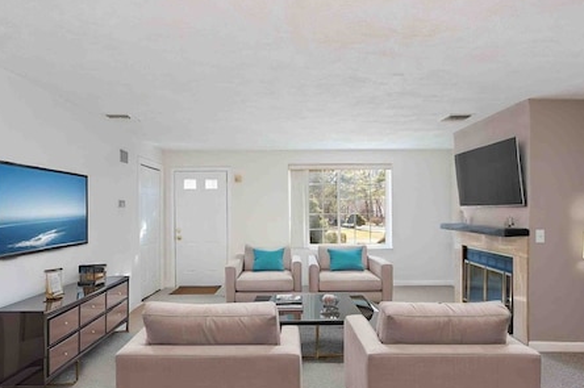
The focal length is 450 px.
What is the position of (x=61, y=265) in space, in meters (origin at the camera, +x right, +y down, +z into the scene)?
(-2.14, 0.66, 4.11)

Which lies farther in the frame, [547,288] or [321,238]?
[321,238]

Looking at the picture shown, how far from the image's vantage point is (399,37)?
281 centimetres

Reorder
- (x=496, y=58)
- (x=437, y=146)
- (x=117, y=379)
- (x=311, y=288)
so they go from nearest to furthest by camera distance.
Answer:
(x=117, y=379) → (x=496, y=58) → (x=311, y=288) → (x=437, y=146)

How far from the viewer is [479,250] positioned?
5397 millimetres

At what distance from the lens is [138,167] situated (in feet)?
21.1

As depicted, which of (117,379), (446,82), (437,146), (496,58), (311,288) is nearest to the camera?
(117,379)

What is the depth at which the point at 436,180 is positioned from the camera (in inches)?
308

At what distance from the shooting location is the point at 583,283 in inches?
170

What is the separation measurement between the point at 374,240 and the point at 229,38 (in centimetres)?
570

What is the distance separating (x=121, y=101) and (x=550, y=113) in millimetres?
4121

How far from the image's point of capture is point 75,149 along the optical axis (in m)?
4.49

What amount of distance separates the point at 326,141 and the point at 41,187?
4.01 meters

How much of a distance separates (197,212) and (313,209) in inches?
79.1

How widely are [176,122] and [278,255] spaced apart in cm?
231

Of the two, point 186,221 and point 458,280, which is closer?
point 458,280

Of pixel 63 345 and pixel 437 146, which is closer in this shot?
pixel 63 345

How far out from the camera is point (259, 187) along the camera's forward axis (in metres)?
7.72

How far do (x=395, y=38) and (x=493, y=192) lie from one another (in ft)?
9.38

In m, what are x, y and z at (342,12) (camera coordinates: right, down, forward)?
(0.27, -0.95, 2.45)

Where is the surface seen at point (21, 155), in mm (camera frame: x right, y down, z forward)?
(-2149, -299, 3585)

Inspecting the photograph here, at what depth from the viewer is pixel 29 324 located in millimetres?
3069

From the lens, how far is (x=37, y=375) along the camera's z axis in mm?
3055
